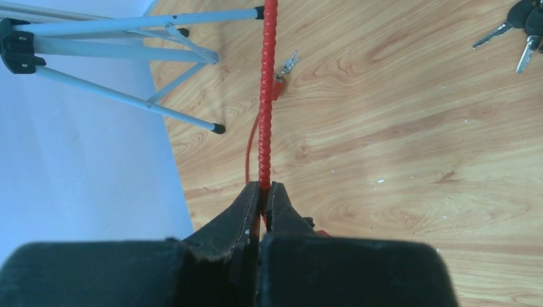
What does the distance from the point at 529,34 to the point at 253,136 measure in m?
0.375

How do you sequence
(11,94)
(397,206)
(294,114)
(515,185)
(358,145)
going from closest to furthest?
(515,185), (397,206), (358,145), (294,114), (11,94)

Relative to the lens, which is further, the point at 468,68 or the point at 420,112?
the point at 420,112

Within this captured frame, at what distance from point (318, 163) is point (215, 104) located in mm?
263

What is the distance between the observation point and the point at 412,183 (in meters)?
0.334

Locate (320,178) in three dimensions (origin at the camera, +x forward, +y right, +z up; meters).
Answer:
(0.427, 0.072, -0.036)

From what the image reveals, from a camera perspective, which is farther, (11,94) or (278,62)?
(11,94)

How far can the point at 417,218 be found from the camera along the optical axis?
1.103 feet

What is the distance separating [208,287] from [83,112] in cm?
75.9

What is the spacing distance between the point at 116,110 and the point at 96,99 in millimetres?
48

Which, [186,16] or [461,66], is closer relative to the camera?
[461,66]

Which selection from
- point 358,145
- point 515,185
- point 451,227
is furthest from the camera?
point 358,145

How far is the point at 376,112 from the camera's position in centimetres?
35.1

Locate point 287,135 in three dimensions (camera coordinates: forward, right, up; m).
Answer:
(0.457, 0.025, 0.028)

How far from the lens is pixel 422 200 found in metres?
0.330

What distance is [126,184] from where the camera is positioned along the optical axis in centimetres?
69.4

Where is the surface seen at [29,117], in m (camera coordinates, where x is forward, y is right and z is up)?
(0.601, -0.505, 0.075)

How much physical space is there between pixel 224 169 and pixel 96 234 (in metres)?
0.326

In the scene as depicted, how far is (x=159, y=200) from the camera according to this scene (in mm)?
735

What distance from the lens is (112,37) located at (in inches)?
17.15

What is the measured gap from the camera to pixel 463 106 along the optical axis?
11.32 inches

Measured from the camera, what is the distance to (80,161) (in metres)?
0.643

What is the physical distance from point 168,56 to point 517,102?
0.443 m
